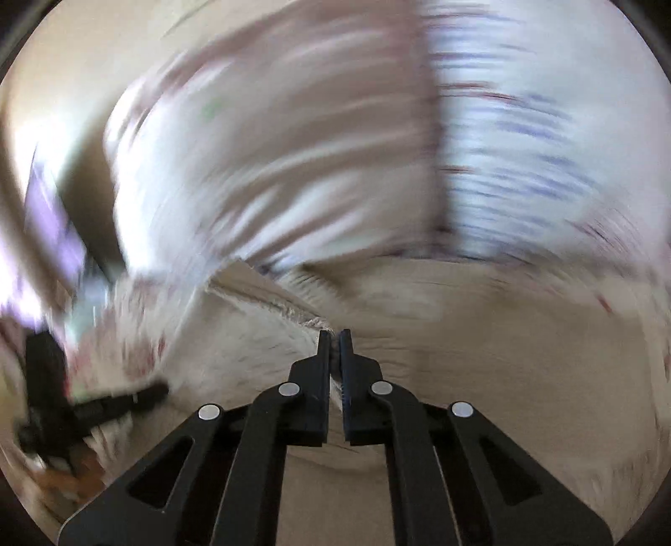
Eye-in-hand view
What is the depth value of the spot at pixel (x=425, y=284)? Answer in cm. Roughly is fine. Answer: Depth: 24 cm.
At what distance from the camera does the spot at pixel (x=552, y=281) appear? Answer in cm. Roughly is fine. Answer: It's 21 cm away.
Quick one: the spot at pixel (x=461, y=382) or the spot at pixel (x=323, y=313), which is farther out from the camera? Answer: The farther one is the spot at pixel (x=323, y=313).
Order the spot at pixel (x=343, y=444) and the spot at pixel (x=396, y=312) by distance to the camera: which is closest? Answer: It looks like the spot at pixel (x=343, y=444) is nearer.
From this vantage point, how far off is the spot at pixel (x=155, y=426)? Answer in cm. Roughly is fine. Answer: Roughly 18 cm from the viewpoint.
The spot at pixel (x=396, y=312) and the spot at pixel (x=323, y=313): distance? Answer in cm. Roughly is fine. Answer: Around 7 cm, point to point.
